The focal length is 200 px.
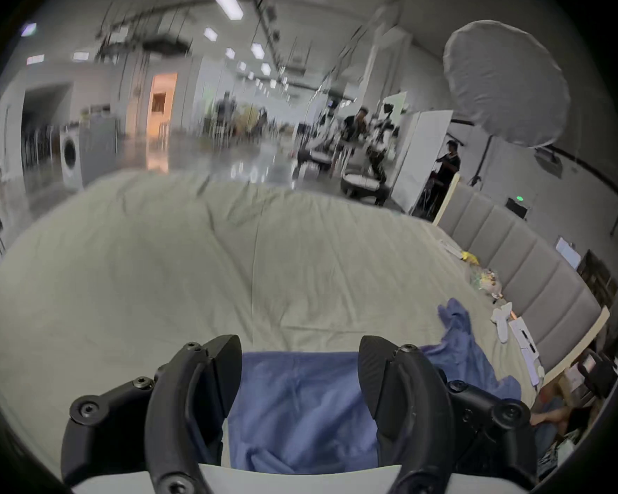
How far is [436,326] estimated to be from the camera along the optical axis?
40.8 centimetres

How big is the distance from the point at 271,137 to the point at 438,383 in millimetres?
6877

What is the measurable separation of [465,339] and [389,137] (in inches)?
102.05

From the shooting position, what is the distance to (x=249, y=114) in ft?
17.270

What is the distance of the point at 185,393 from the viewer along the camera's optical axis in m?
0.048

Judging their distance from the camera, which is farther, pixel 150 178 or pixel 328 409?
pixel 150 178

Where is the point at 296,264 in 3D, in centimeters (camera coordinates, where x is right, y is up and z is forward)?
(-2.8, -4.1, 46.9)

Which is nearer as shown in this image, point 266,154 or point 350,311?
point 350,311

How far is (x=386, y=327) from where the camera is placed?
375mm

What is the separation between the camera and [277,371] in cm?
24.4

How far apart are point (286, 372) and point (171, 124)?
24.276 ft

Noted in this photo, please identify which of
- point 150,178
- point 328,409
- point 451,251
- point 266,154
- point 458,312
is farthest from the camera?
point 266,154

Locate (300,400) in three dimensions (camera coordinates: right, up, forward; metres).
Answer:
(-0.010, -0.205, 0.216)

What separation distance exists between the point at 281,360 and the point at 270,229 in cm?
38.9

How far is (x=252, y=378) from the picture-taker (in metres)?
0.223

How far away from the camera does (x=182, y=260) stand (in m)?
0.367

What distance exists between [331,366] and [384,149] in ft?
8.862

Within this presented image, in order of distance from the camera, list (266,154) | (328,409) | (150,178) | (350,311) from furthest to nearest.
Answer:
(266,154) > (150,178) > (350,311) > (328,409)

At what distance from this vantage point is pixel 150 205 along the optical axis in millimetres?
505

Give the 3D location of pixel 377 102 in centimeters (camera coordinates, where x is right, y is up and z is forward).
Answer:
(197.9, 410.5, 448.9)

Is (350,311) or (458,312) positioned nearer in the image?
(350,311)

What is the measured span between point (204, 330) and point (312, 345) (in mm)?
175

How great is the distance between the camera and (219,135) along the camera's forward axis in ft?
13.853
